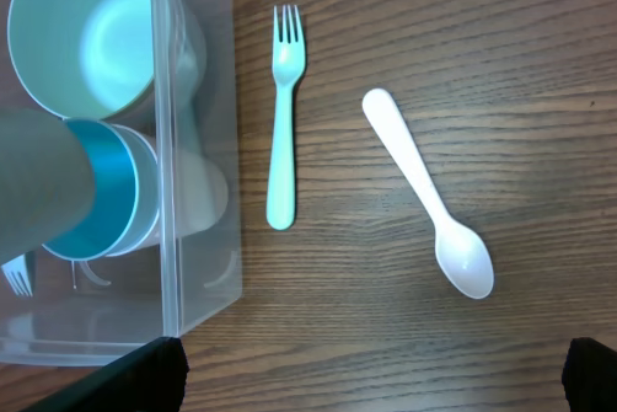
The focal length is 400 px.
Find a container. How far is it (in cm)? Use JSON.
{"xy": [108, 303], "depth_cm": 32.9}
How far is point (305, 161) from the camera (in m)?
0.297
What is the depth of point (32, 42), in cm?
27.2
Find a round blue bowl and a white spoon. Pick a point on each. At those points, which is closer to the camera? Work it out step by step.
Round blue bowl: pixel (84, 245), depth ≈ 20.3 cm
White spoon: pixel (461, 251), depth ≈ 26.7 cm
Compare the depths: 20.3 < 26.7
Closer to the camera: round blue bowl
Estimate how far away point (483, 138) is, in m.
0.271
